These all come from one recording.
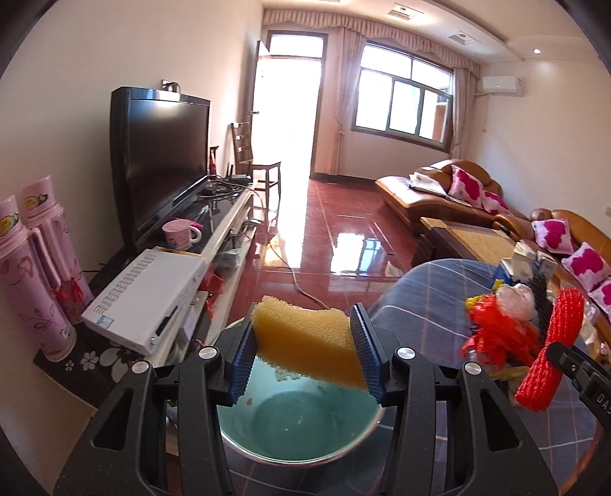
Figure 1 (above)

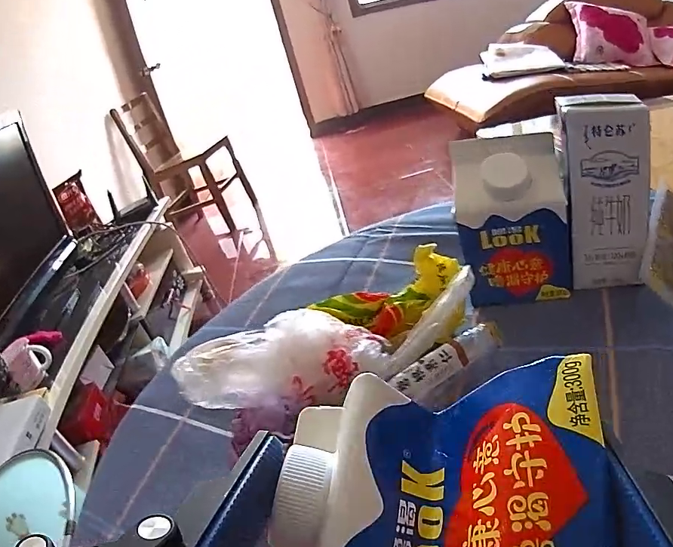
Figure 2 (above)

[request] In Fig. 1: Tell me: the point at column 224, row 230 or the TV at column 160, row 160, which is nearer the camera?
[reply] TV at column 160, row 160
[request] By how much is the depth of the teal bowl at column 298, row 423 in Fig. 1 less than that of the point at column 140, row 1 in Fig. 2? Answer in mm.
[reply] 2078
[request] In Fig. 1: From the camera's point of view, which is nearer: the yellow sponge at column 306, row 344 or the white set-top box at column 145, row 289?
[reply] yellow sponge
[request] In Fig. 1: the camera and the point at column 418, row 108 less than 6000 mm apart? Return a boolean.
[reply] true
